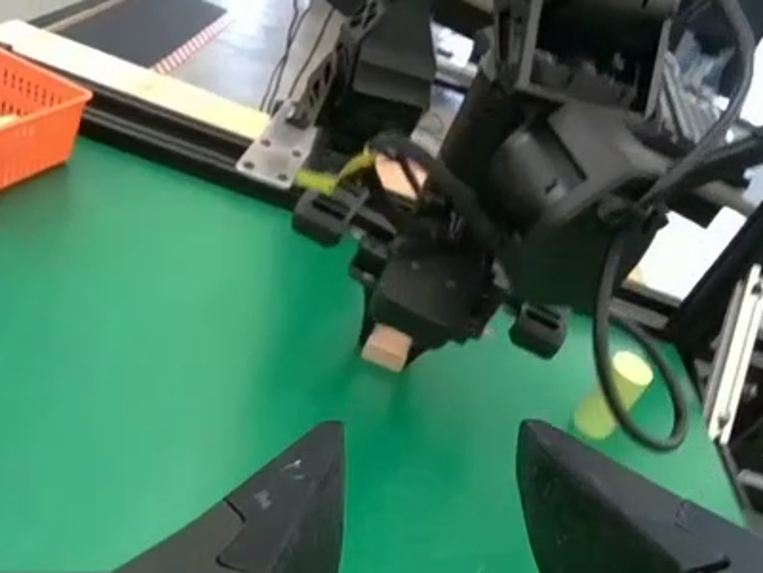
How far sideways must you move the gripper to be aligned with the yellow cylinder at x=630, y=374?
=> The horizontal offset in the image from the tool tip to the yellow cylinder at x=630, y=374 is 163 mm right.
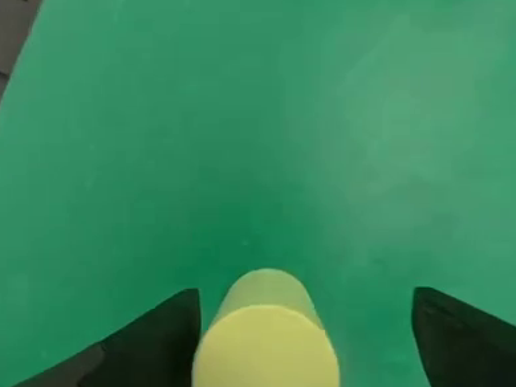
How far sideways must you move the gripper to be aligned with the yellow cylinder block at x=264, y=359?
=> The horizontal offset in the image from the tool tip to the yellow cylinder block at x=264, y=359 is 10 mm left.
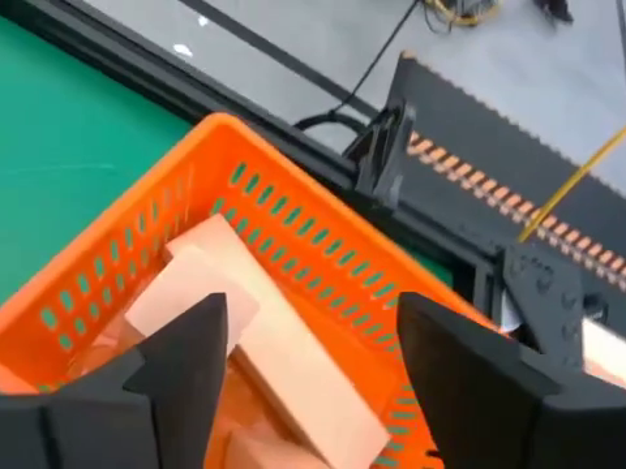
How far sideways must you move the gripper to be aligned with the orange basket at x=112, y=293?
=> The horizontal offset in the image from the tool tip to the orange basket at x=112, y=293 is 68 mm left.
